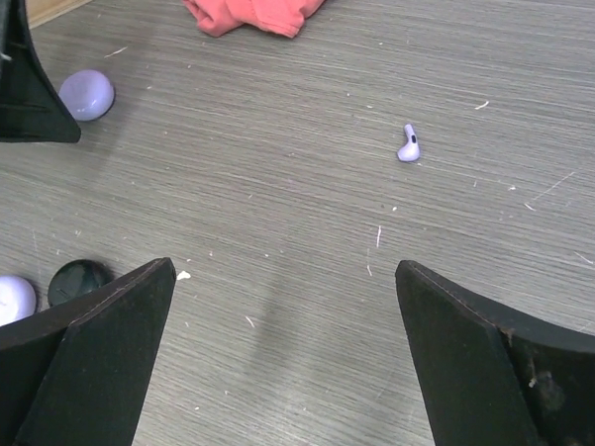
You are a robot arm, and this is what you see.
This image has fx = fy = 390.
Q: Would the spot at 394,114 be more than 10 cm from the camera in this shot?
A. No B. Yes
A: B
Q: 10 cm — is the spot at 555,341 closer than that to the camera?
A. No B. Yes
A: B
Q: Along the viewing direction, how far away is the spot at 378,3?
A. 35.1 cm B. 21.3 cm C. 58.0 cm
A: A
Q: Distance of the spot at 0,159 from the lens?
A. 35.7 cm B. 58.9 cm C. 13.2 cm D. 21.7 cm
A: A
